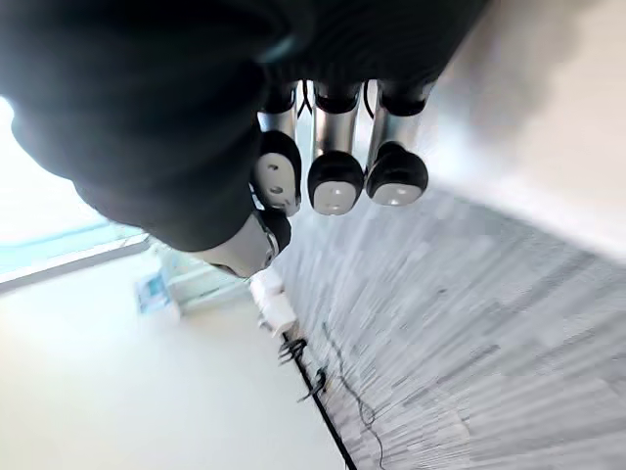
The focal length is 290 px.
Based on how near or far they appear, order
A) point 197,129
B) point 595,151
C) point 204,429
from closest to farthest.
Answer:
point 197,129
point 595,151
point 204,429

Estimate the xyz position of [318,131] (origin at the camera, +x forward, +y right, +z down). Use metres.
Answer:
(0.115, 0.005, -0.044)

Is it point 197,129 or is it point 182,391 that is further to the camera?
point 182,391

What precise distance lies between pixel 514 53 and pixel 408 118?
7.3 centimetres

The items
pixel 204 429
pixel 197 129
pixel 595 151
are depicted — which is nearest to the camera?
pixel 197 129

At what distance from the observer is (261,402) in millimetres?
1723

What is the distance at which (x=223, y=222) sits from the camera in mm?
74

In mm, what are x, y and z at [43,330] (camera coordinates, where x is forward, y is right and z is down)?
(1829, -1635, 529)

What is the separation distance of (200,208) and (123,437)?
2.054 meters

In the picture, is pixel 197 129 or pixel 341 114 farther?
pixel 341 114

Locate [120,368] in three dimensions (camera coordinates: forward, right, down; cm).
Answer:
(175.9, -110.1, 73.2)

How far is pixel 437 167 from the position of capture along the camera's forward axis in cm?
18.6

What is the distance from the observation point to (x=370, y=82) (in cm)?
18.6

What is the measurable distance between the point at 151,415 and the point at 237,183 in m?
2.026

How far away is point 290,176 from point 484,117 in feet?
0.396

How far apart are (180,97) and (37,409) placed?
2.313m

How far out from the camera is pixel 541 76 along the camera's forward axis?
0.125 m

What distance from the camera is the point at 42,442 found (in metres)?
1.508

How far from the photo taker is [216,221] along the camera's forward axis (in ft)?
0.234

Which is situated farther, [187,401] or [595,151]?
[187,401]

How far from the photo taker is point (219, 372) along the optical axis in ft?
5.905

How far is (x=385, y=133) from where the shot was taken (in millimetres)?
113

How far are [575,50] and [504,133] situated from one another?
41mm
